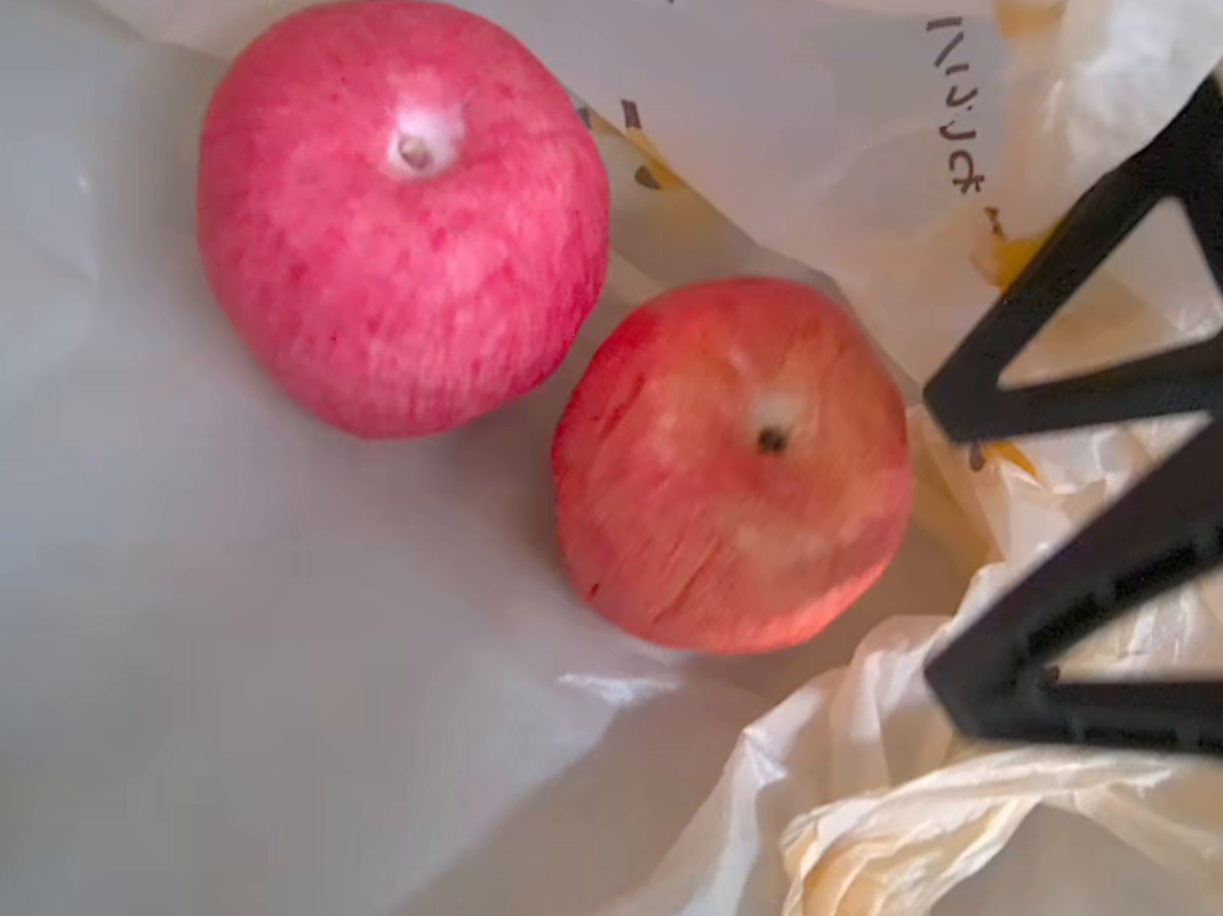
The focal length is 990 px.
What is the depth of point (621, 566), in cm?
18.9
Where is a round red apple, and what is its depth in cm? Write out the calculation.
Pixel: (401, 162)
Edges: (223, 306), (575, 112)
Span in pixels = √((575 − 223)² + (306 − 112)²) = 402 px
True span ≈ 6.9 cm
Depth = focal length × true span ÷ span in pixels = 990 × 6.9 ÷ 402 = 17.0 cm
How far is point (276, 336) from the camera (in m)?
0.17
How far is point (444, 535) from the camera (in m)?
0.21
